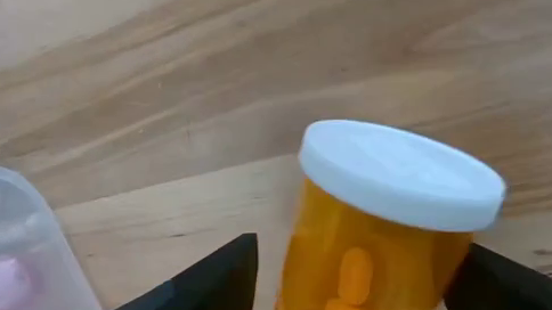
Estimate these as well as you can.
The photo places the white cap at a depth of three inches.
